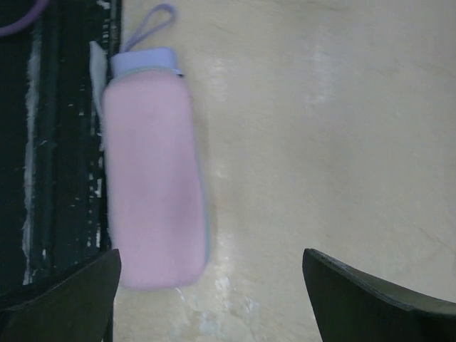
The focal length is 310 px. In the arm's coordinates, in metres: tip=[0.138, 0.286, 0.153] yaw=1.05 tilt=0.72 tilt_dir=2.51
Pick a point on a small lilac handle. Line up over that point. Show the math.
Small lilac handle: pixel (135, 40)
Spot straight below the gripper: (198, 217)
Error right in the picture ≈ -0.056 m
Error up in the picture ≈ 0.159 m
Picture right, in the arm's axes = (cos(yaw), sin(yaw)) = (cos(1.05), sin(1.05)) = (0.498, 0.867)
Picture up, in the arm's axes = (-sin(yaw), cos(yaw)) = (-0.867, 0.498)
Move = error right × picture right + error up × picture up = -0.056 × (0.498, 0.867) + 0.159 × (-0.867, 0.498) = (-0.166, 0.031) m
New position = tip + move = (0.138, 0.286) + (-0.166, 0.031) = (-0.028, 0.317) m
Distance to move = √((-0.166)² + 0.031²) = 0.169 m
Lined up to begin with (within 0.02 m)? 0.169 ≥ 0.02, so no
